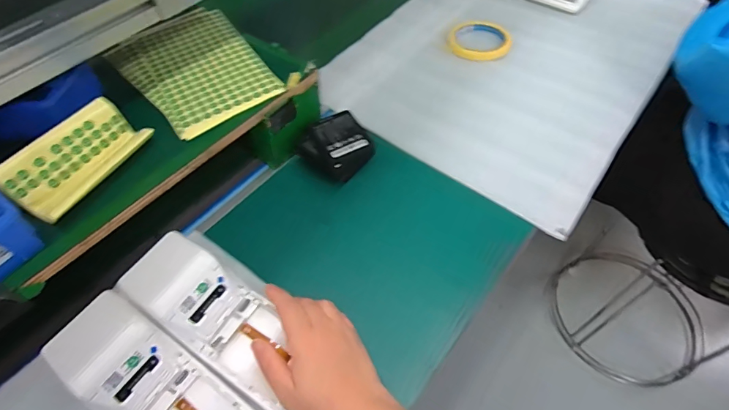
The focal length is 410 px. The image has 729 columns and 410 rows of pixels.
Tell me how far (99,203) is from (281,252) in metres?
0.22

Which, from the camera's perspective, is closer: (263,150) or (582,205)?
(582,205)

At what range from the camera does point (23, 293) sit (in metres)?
0.34

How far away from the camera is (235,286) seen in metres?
0.42

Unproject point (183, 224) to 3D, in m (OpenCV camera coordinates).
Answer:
(-0.224, 0.024, 0.499)

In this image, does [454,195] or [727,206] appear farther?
[727,206]

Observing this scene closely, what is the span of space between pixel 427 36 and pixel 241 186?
0.40 meters

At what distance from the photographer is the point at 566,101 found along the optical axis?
2.045 feet

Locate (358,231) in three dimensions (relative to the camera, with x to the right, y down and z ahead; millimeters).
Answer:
(-9, 35, 554)

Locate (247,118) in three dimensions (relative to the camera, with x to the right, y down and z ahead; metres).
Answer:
(-0.132, -0.097, 0.455)

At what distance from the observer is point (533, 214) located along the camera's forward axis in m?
0.50

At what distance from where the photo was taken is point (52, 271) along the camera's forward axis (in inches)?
14.04

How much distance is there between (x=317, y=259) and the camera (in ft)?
1.79

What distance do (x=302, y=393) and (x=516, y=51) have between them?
60.1cm

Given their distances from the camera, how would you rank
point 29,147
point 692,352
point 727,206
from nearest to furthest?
point 29,147 → point 727,206 → point 692,352

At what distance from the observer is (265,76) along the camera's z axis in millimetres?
483

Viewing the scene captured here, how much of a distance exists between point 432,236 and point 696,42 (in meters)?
0.42

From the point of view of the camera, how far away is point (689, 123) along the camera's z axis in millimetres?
660

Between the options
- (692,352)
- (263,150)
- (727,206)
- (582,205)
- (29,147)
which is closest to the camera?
(29,147)

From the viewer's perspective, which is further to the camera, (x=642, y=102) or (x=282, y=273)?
(x=642, y=102)

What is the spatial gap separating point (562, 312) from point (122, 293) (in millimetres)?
1098

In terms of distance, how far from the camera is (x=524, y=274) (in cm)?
118.0

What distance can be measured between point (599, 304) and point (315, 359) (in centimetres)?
99.6
